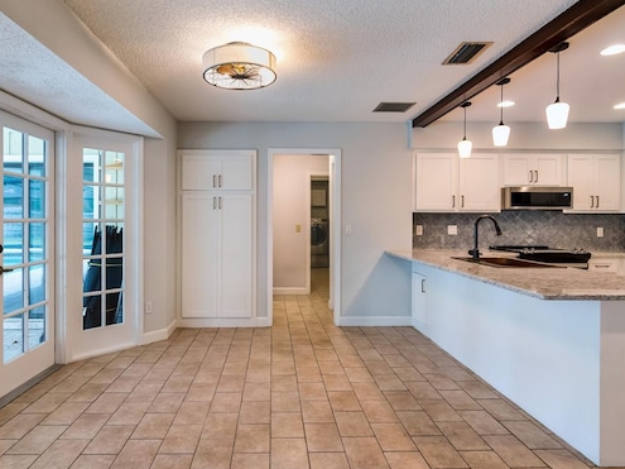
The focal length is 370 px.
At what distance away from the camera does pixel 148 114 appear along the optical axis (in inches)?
130

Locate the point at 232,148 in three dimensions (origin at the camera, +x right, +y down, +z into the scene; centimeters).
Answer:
(-97, -104, 439)

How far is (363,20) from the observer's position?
2.19 metres

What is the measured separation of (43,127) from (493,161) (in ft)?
15.6

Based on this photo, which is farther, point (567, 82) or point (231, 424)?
point (567, 82)

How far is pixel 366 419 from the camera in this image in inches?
97.0

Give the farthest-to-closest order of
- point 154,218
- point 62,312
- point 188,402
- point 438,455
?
1. point 154,218
2. point 62,312
3. point 188,402
4. point 438,455

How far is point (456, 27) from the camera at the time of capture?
2.31 meters

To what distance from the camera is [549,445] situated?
226 centimetres

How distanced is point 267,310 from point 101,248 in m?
1.98

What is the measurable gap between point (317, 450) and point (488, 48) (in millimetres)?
2791

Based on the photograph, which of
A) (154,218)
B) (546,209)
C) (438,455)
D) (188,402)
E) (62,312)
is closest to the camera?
(438,455)

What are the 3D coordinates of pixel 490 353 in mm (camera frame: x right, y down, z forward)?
(1378, 920, 3053)

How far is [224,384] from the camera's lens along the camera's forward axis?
290 cm

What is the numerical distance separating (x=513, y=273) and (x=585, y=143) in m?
3.15

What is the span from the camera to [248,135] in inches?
174

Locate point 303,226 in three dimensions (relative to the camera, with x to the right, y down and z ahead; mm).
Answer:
(-169, -141, 6418)

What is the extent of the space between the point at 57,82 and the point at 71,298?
1.92m

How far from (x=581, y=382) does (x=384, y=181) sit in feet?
9.52

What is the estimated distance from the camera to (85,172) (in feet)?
10.9

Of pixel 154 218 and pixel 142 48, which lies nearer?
pixel 142 48

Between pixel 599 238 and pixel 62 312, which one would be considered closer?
pixel 62 312

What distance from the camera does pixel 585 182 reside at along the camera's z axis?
4.77 meters
